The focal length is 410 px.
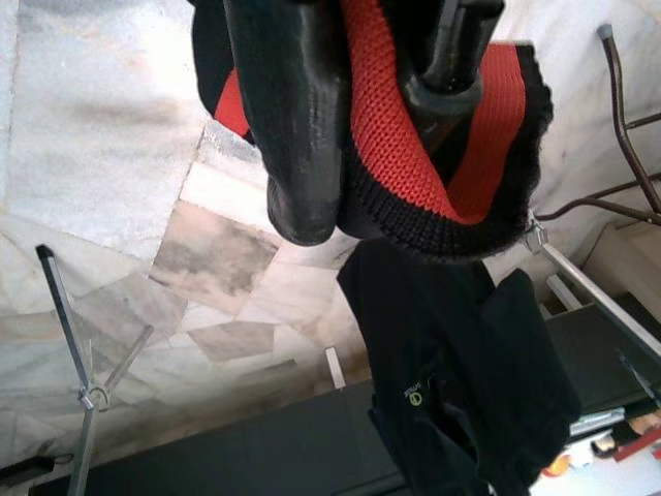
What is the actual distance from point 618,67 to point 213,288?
116.9 cm

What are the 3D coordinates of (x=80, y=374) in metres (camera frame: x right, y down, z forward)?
(-0.566, 0.278, 0.936)

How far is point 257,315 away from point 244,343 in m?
0.182

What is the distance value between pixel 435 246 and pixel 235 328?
4.771 ft

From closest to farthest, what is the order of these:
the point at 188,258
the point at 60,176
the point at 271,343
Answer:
1. the point at 60,176
2. the point at 188,258
3. the point at 271,343

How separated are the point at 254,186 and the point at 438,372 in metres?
0.592

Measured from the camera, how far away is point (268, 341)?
1.579 metres

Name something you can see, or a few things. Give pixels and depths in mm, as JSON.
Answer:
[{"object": "red collar", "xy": [413, 186], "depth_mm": 60}]

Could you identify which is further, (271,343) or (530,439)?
(271,343)

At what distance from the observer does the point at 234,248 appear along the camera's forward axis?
1.146 m

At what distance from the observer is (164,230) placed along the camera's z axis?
1037mm

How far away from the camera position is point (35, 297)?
109.5 centimetres

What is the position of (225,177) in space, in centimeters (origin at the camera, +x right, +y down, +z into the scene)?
(-23.9, -17.4, 95.9)

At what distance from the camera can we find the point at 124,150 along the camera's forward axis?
33.61 inches

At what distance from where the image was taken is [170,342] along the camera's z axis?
1.413 meters

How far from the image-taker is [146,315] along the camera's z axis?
4.166 ft

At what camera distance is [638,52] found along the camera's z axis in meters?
1.012
